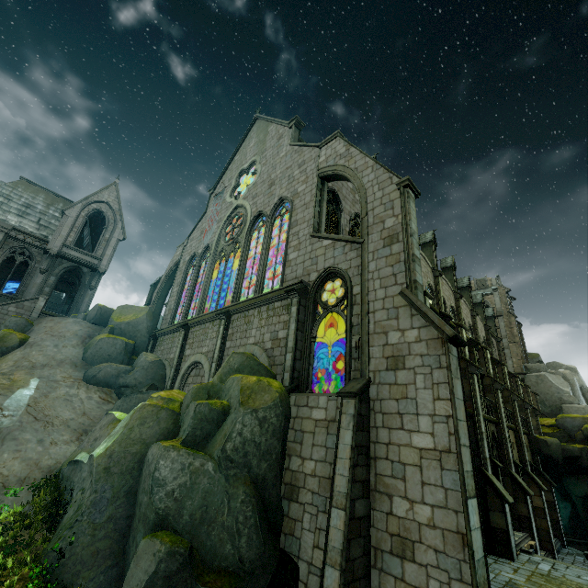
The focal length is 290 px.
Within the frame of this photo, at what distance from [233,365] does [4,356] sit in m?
15.5

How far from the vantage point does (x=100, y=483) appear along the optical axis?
29.8ft

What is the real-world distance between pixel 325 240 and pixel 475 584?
39.3 ft

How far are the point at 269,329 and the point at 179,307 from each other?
1314 cm

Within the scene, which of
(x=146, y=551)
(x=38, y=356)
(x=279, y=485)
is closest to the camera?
(x=146, y=551)

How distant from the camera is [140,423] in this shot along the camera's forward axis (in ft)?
34.8

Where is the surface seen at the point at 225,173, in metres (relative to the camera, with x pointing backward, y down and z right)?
(-28.05, -11.53, -6.53)

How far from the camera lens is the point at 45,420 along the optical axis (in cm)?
1296

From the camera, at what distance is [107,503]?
28.8 feet

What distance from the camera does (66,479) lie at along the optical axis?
34.8 ft

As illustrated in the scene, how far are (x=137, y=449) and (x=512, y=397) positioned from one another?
96.6ft

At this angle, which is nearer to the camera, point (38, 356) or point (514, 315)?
point (38, 356)

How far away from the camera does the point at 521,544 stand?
1638 centimetres

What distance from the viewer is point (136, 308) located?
957 inches

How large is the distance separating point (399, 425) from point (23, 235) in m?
31.6

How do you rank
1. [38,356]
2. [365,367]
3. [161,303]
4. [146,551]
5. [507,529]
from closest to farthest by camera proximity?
[146,551]
[365,367]
[507,529]
[38,356]
[161,303]

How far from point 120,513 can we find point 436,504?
8.82m

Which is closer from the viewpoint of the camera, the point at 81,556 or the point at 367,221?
the point at 81,556

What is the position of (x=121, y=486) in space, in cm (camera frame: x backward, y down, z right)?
(-909, 595, -533)

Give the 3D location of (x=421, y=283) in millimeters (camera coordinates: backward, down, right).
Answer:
(-10273, -369, 4446)

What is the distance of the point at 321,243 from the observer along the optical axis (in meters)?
14.2

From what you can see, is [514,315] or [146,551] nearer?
[146,551]

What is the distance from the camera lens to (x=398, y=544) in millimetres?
7492
